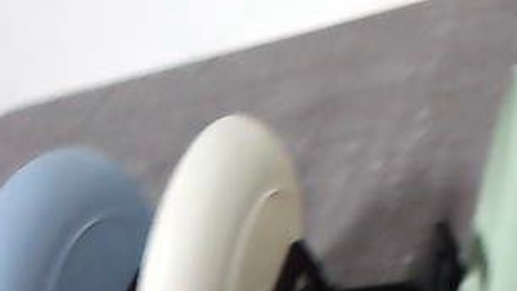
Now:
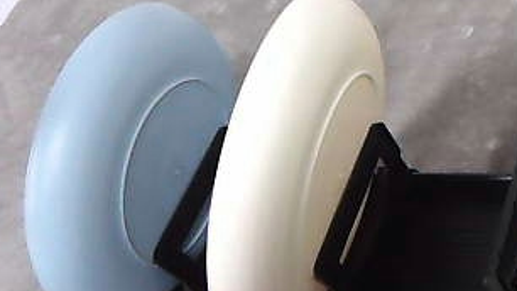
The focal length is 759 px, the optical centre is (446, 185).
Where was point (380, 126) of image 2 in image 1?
[300, 244]
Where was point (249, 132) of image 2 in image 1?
[167, 242]
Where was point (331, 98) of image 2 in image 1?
[251, 210]
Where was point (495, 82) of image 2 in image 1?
[406, 205]
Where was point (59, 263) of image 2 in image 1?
out of view
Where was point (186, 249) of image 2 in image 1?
out of view
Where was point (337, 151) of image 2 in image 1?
[258, 263]
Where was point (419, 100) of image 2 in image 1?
[336, 229]
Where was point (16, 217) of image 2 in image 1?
out of view
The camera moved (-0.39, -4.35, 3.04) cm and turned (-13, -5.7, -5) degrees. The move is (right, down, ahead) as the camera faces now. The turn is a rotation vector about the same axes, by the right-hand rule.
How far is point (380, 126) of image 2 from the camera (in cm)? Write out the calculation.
In image 1: (300, 244)
Lens distortion: small
With the camera's turn undone = (300, 244) rotated by (13, 5.7, 5) degrees = (379, 62)
Shift in y = 62 − 126 = -64 px
Pixels from centre = 62 − 185 = -123 px
Depth = (focal length × move down − pixels from centre × move ahead) ÷ shift = (759 × (-4.35) − (-123) × 3.04) ÷ (-64) = (-3301.65 − (-373.92)) ÷ (-64) = -2927.73 ÷ (-64) = 45.7 cm
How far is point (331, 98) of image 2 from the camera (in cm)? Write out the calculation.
In image 1: (251, 210)
Lens distortion: small
With the camera's turn undone = (251, 210) rotated by (13, 5.7, 5) degrees = (333, 23)
Shift in y = 23 − 98 = -75 px
Pixels from centre = 23 − 185 = -162 px
Depth = (focal length × move down − pixels from centre × move ahead) ÷ shift = (759 × (-4.35) − (-162) × 3.04) ÷ (-75) = (-3301.65 − (-492.48)) ÷ (-75) = -2809.17 ÷ (-75) = 37.5 cm
